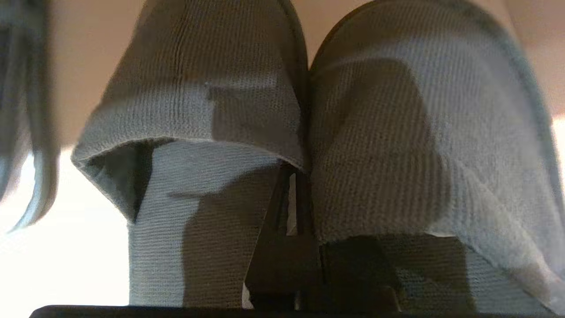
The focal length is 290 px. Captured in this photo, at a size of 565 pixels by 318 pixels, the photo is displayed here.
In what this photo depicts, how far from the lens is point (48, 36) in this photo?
0.23m

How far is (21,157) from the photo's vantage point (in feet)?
0.70

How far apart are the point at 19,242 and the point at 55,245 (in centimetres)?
2.6

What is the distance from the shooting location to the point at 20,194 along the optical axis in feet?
0.70

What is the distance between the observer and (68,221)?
0.750 ft

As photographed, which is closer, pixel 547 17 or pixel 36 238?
pixel 36 238

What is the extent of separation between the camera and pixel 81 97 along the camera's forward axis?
0.23m

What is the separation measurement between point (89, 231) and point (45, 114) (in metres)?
0.10

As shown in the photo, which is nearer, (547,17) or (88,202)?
(88,202)

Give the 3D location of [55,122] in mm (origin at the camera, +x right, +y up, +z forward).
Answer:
(-182, 33, 225)

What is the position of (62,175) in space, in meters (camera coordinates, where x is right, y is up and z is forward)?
(-0.179, -0.010, 0.229)

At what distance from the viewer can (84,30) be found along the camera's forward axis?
23.9 cm

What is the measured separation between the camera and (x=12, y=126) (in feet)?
0.70

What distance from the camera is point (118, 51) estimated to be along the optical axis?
244mm

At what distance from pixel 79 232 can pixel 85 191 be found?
0.110 ft

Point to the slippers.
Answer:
[220,101]

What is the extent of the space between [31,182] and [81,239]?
5.7cm
